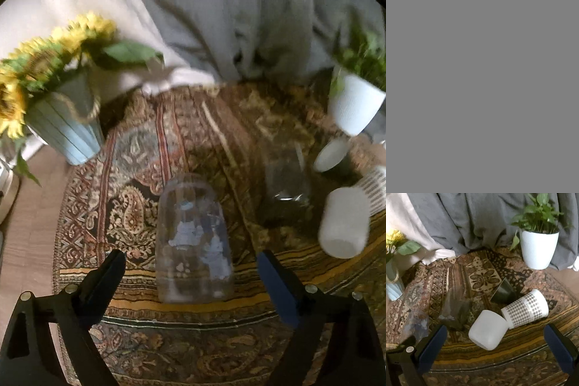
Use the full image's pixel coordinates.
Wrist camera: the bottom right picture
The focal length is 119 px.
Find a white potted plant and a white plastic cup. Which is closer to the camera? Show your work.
White potted plant: at (539, 248), depth ≈ 34.6 cm
White plastic cup: at (486, 329), depth ≈ 21.6 cm
Depths: 21.6 < 34.6
Answer: white plastic cup
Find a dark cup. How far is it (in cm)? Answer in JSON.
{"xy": [502, 291], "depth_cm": 29.1}
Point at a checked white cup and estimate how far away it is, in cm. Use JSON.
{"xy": [525, 310], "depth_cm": 24.2}
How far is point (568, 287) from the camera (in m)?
0.349
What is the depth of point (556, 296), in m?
0.326
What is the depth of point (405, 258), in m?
0.412
